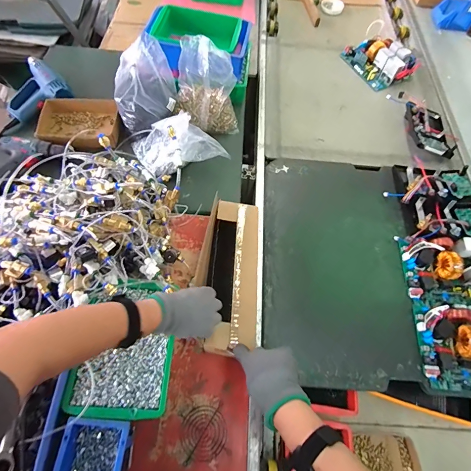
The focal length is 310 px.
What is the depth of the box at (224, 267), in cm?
62.8
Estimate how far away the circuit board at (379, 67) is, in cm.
110.8
